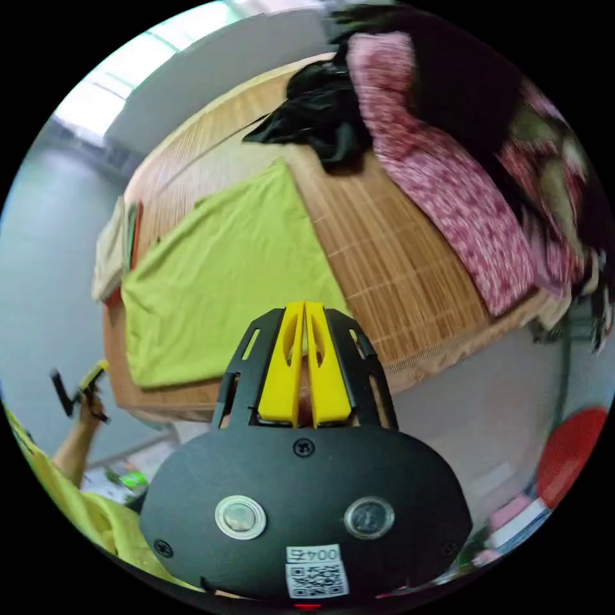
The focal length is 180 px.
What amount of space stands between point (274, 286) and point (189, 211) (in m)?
0.34

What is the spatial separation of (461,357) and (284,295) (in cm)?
27.9

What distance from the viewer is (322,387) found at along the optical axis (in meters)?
0.07

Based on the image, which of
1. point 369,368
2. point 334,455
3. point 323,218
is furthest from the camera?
point 323,218

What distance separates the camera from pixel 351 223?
0.742ft

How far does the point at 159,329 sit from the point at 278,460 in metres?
0.43

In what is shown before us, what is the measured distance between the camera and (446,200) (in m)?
0.16

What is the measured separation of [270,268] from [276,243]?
40 mm

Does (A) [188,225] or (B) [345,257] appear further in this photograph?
(A) [188,225]

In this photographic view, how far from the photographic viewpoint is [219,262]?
0.909 ft

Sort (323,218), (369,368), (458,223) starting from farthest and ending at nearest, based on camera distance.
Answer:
1. (323,218)
2. (458,223)
3. (369,368)

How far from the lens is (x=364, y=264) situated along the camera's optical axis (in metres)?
0.21

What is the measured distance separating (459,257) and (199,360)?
427 mm

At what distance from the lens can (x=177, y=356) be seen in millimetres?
288

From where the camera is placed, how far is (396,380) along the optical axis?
0.22m

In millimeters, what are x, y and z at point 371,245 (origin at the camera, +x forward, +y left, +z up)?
(216, -81, 88)

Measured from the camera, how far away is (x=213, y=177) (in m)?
0.33

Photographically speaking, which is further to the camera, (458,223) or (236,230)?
(236,230)

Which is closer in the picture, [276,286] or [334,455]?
[334,455]

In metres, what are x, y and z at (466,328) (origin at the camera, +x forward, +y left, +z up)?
(0.171, -0.197, -0.020)

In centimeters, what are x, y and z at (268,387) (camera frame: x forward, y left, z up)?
(6.7, 1.7, -3.0)

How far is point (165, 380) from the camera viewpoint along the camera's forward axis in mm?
299

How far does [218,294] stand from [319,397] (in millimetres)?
263
